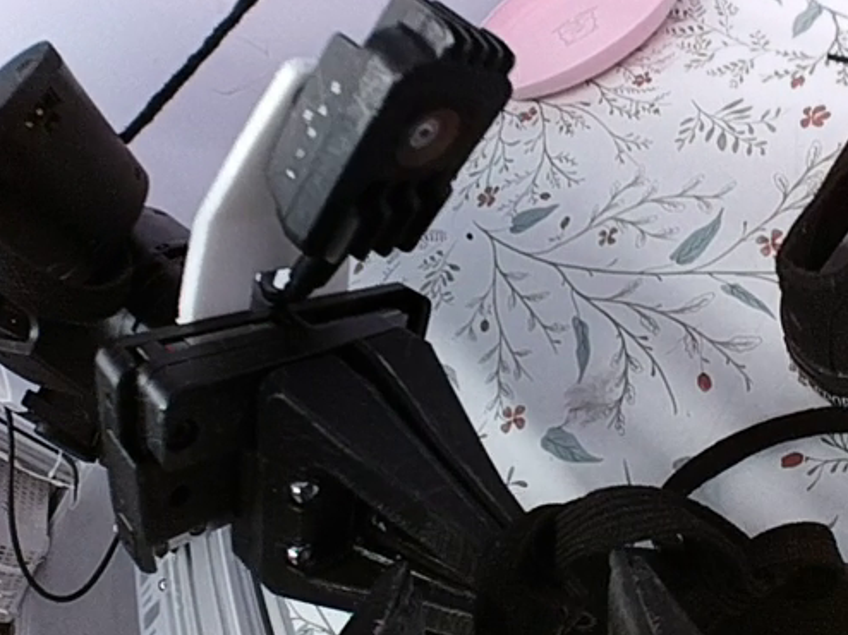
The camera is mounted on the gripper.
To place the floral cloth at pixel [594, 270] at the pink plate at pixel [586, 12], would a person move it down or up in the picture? up
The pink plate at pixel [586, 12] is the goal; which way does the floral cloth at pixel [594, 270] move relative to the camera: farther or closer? farther
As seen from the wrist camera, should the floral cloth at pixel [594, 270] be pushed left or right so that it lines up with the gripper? left
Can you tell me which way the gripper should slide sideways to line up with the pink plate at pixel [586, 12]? right
